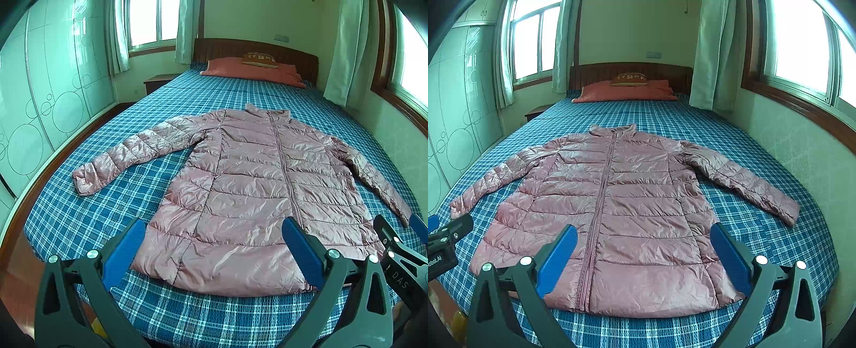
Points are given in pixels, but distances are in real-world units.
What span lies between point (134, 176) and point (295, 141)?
49.8 cm

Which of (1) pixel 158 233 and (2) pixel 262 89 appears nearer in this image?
(1) pixel 158 233

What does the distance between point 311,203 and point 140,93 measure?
2521mm

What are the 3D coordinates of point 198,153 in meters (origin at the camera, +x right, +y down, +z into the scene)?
(-0.035, -0.051, 0.402)

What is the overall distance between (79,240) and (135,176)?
0.738ft

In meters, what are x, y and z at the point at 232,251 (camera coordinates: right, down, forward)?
(0.032, 0.125, 0.246)

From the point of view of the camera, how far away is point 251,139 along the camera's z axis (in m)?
0.456

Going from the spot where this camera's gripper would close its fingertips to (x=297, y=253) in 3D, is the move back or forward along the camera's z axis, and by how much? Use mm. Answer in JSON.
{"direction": "back", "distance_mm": 45}

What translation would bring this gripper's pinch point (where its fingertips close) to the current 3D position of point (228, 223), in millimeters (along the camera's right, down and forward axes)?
(28, 50, 144)

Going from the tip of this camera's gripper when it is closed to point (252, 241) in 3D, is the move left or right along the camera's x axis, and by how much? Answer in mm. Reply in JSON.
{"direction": "right", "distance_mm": 66}

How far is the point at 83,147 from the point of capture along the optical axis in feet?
1.660

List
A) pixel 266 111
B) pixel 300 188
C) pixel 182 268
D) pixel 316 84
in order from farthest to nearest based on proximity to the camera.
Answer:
pixel 316 84 → pixel 266 111 → pixel 300 188 → pixel 182 268

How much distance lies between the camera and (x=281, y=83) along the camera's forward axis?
1.224m

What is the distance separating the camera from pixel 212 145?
41.5 centimetres

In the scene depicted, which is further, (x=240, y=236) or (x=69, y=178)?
(x=69, y=178)

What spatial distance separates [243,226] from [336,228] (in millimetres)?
188

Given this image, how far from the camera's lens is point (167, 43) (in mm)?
1619

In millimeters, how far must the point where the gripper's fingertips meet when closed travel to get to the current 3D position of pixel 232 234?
152

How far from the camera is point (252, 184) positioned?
32.8 centimetres

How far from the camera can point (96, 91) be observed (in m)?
1.669

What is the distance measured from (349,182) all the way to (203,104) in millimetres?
699

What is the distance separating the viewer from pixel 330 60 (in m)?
1.123

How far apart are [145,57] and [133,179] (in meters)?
2.197

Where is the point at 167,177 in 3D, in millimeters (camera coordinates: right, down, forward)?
(-114, 8, 403)

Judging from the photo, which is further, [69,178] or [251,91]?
[251,91]

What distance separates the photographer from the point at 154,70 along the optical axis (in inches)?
71.42

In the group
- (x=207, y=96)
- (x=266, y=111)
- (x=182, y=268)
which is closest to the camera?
(x=182, y=268)
